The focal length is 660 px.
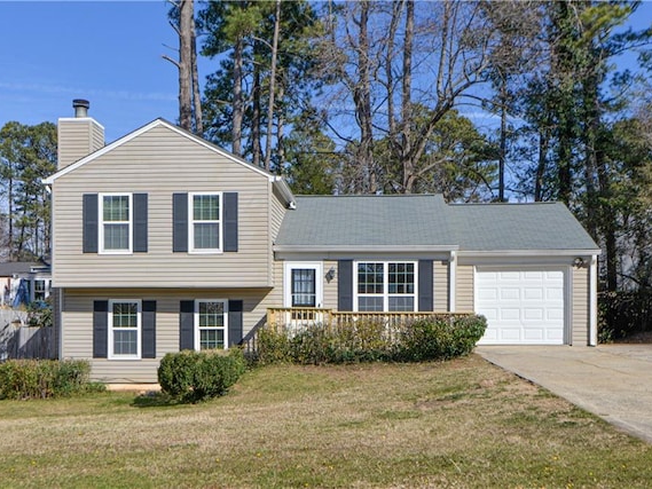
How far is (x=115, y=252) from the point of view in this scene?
16.2 m

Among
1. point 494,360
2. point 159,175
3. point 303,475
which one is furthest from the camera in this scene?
point 159,175

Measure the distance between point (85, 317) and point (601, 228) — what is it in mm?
18349

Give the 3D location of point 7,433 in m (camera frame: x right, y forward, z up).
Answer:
(-4.91, 10.31, -2.92)

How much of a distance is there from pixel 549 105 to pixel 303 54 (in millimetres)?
10543

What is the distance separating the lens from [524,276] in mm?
16709

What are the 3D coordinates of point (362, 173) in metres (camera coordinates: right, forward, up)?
(1.51, 27.25, 2.92)

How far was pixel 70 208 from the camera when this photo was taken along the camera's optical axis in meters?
16.2

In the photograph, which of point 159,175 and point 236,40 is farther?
point 236,40

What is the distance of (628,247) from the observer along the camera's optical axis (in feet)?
78.4

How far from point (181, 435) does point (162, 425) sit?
3.81 feet

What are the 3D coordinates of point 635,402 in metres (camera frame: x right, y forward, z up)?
(4.27, 9.11, -2.19)

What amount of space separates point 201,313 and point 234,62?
15459 millimetres

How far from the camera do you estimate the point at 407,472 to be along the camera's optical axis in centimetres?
658

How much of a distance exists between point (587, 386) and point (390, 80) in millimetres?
19044

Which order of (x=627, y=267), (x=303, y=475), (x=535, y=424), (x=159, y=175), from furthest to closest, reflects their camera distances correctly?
(x=627, y=267) → (x=159, y=175) → (x=535, y=424) → (x=303, y=475)

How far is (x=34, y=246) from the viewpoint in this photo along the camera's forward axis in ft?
197

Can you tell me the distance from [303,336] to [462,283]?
4511 millimetres

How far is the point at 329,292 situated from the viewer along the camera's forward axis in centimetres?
1655

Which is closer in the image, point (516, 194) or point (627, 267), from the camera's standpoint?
point (627, 267)

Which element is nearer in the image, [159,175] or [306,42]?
[159,175]

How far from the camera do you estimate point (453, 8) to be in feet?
83.4

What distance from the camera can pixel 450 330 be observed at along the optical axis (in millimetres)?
14134
